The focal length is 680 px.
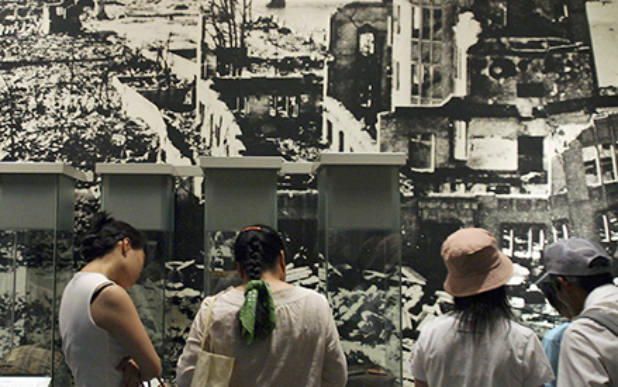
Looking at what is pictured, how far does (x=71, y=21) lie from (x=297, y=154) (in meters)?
1.97

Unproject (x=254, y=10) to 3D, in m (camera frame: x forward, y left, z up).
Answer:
(5.01, 0.41, 1.36)

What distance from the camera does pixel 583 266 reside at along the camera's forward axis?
8.83ft

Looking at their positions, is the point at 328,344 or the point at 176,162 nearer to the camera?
the point at 328,344

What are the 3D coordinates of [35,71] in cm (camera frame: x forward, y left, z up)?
(491, 203, 91)

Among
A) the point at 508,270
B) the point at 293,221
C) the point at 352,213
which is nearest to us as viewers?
the point at 508,270

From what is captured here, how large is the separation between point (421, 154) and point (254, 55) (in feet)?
4.66

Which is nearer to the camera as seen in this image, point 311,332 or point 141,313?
point 311,332

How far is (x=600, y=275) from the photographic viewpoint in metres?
2.71

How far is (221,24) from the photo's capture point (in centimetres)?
498

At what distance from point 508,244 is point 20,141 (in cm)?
362

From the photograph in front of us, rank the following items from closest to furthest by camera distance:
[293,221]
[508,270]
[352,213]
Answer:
[508,270] → [352,213] → [293,221]

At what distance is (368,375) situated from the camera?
3.98 meters

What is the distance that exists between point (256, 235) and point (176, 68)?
2.42 metres

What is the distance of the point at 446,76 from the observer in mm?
5049

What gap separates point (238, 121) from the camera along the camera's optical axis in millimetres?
4920

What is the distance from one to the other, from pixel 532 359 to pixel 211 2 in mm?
3515

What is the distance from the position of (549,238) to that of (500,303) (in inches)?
97.3

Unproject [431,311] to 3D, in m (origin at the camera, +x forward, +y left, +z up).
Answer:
(4.91, -0.86, -0.83)

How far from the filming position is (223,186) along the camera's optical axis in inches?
162

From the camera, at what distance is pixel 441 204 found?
4.97 metres

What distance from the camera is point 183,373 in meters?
2.88
